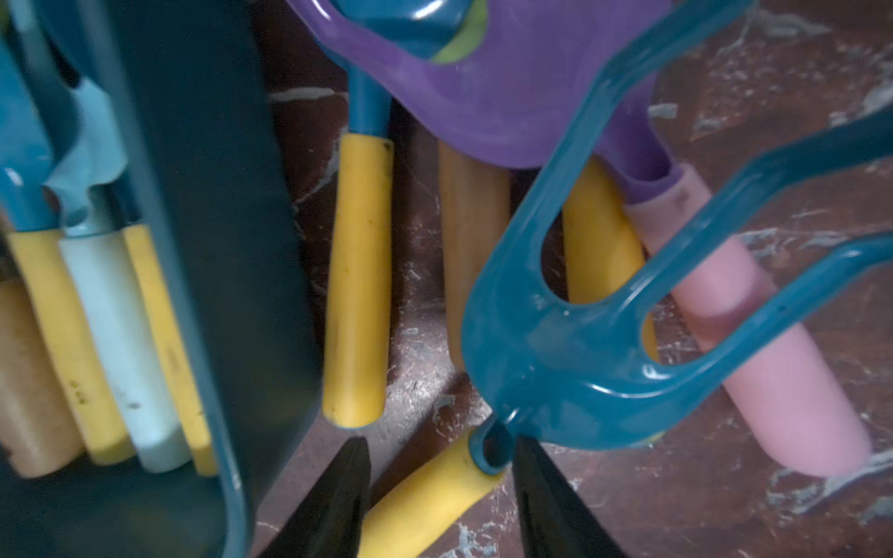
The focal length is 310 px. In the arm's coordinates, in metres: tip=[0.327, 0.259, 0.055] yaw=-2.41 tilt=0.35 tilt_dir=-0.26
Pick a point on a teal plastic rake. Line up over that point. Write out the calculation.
Teal plastic rake: pixel (532, 377)
Going straight down, the gripper lands at: (459, 380)
Error right in the picture ≈ 0.026 m
Error up in the picture ≈ 0.024 m
Picture right, in the arm's axes = (cos(yaw), sin(yaw)) = (cos(-2.41), sin(-2.41)) = (-0.744, -0.668)
Picture up, in the arm's axes = (-sin(yaw), cos(yaw)) = (0.668, -0.744)
Move = error right * picture right + error up * picture up = 0.026 * (-0.744, -0.668) + 0.024 * (0.668, -0.744) = (-0.003, -0.035) m
New position = tip + move = (0.327, 0.259) + (-0.003, -0.035) = (0.324, 0.224) m
Length of the move = sqrt((-0.003)^2 + (-0.035)^2) = 0.035 m
Lined up to begin with (within 0.02 m)? 0.035 >= 0.02, so no
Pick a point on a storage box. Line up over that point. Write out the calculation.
Storage box: pixel (217, 242)
Going straight down, the gripper lands at: (459, 380)
Error right in the picture ≈ -0.058 m
Error up in the picture ≈ 0.059 m
Picture right, in the arm's axes = (cos(yaw), sin(yaw)) = (cos(-2.41), sin(-2.41)) = (-0.744, -0.668)
Picture up, in the arm's axes = (-sin(yaw), cos(yaw)) = (0.668, -0.744)
Move = error right * picture right + error up * picture up = -0.058 * (-0.744, -0.668) + 0.059 * (0.668, -0.744) = (0.083, -0.005) m
New position = tip + move = (0.327, 0.259) + (0.083, -0.005) = (0.410, 0.254) m
Length of the move = sqrt(0.083^2 + (-0.005)^2) = 0.083 m
Lined up to begin with (within 0.02 m)? 0.083 >= 0.02, so no
